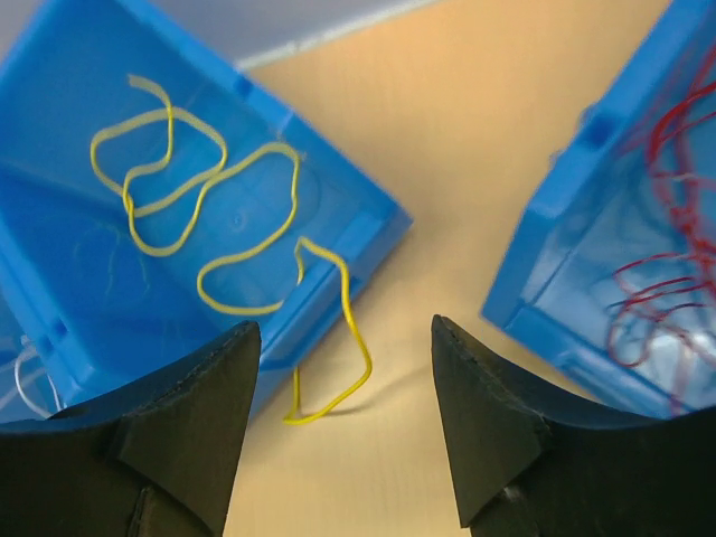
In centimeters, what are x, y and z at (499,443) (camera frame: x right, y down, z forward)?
(2.5, 3.0, 7.8)

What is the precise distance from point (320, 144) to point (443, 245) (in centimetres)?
10.9

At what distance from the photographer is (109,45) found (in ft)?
0.918

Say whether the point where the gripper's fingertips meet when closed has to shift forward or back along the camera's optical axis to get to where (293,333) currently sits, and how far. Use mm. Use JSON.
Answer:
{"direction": "forward", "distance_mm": 79}

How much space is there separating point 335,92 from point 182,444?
28.2cm

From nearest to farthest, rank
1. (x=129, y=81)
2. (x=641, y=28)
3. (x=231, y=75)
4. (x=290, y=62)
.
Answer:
(x=231, y=75)
(x=641, y=28)
(x=129, y=81)
(x=290, y=62)

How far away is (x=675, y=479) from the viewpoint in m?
0.039

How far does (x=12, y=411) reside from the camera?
32.1 cm

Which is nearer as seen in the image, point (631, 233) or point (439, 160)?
point (631, 233)

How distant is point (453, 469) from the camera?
11.7 cm

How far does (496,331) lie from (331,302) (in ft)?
0.301

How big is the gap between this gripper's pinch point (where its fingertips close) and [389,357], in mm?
119

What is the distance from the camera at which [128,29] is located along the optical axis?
0.918 ft

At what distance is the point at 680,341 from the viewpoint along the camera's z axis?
208 millimetres

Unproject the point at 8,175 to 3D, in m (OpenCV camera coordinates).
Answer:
(-0.226, -0.062, 0.281)

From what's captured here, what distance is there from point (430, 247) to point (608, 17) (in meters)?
0.169

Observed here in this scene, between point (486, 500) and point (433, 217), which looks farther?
point (433, 217)

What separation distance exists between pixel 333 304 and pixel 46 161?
0.229 m

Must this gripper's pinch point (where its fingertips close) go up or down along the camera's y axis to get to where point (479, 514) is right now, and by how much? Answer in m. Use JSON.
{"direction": "down", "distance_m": 0.031}

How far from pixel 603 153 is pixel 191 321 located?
0.253 m

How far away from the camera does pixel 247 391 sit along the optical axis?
13.1cm

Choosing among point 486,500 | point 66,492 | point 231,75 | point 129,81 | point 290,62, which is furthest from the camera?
point 290,62

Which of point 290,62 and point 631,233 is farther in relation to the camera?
point 290,62

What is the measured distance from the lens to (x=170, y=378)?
0.305 feet

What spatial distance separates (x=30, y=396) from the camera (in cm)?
33.7

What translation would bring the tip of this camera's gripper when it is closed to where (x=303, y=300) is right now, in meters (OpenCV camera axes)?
(-0.023, -0.005, 0.075)

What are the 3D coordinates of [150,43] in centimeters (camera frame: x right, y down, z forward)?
(-14.0, -15.3, 29.2)
